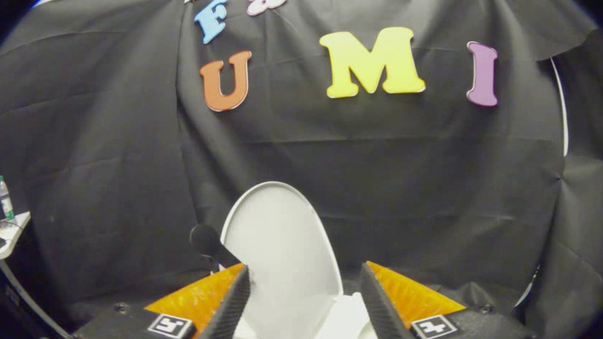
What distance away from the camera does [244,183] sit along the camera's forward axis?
1188 millimetres

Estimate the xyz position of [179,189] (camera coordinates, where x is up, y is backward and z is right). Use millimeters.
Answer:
(-116, -1143, -665)

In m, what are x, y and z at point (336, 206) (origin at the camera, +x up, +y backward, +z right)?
(-0.193, -1.049, 0.160)

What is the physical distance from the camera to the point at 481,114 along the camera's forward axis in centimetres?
69.5

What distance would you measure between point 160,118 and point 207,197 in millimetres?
579

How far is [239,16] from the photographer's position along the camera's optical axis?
96.7cm

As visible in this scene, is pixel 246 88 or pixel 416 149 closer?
pixel 416 149

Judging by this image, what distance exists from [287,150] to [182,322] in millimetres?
1014

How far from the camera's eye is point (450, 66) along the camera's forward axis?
0.681m

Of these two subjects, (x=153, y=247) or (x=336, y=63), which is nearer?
(x=336, y=63)

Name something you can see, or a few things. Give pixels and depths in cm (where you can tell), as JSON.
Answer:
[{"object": "small table", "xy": [9, 236]}, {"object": "bottle", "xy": [6, 199]}, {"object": "dark rounded knob", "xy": [204, 241]}, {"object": "black cloth wall", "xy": [131, 152], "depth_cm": 91.8}]

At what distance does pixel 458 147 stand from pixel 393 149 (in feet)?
0.923

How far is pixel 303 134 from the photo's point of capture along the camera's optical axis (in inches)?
40.01

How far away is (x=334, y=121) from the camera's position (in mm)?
945

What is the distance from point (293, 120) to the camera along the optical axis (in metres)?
1.015

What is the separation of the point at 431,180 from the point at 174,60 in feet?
4.879

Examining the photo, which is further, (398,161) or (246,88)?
(246,88)

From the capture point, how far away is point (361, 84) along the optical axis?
851mm
